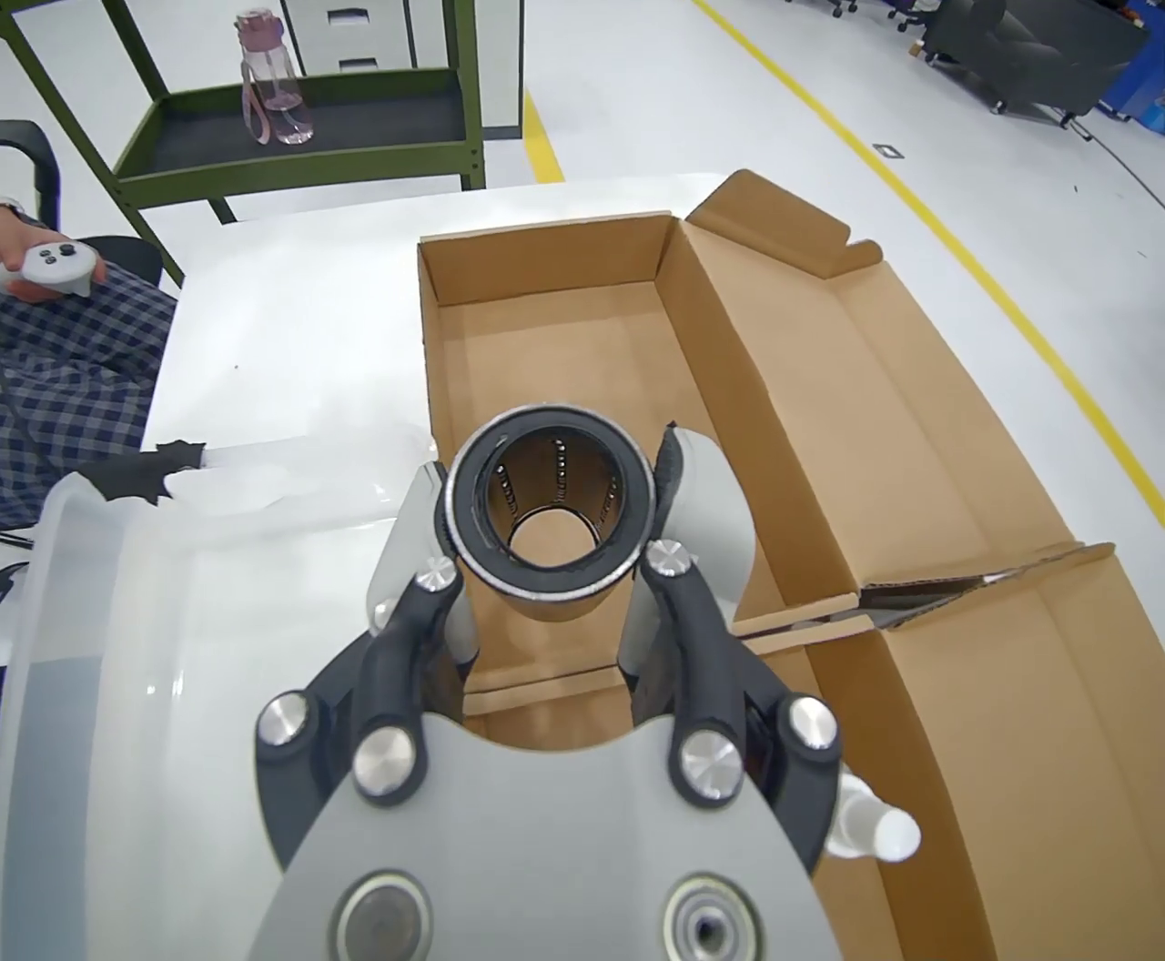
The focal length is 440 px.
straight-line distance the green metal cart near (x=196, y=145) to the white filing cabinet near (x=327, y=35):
93.9 cm
